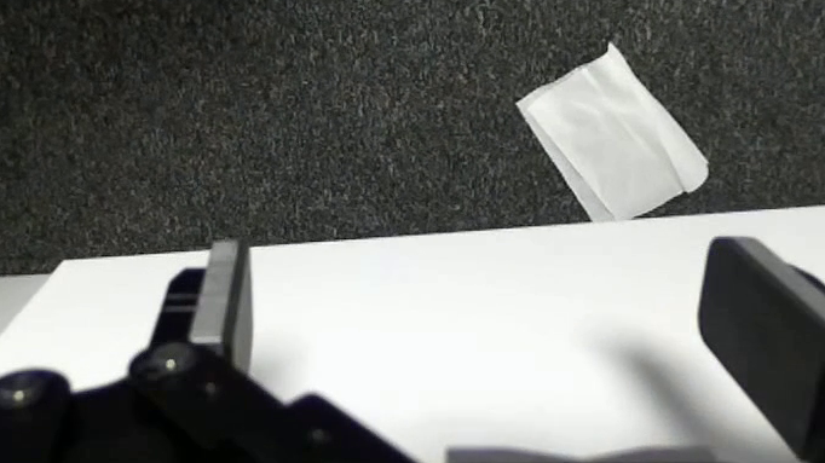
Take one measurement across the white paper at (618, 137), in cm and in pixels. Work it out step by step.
Real span ≈ 14.0 cm
Opposite edges: (562, 175), (664, 107)
Span in pixels = √((664 − 562)² + (175 − 107)²) = 123 px
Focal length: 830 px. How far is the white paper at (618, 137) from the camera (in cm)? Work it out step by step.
Distance from the camera = focal length × real span / span in pixels = 830 × 14.0 / 123 = 94.5 cm
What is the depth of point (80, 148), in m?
1.019
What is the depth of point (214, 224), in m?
1.039
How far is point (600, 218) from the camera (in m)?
1.004
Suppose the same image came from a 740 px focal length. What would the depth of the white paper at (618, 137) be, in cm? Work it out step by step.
Distance from the camera = focal length × real span / span in pixels = 740 × 14.0 / 123 = 84.2 cm
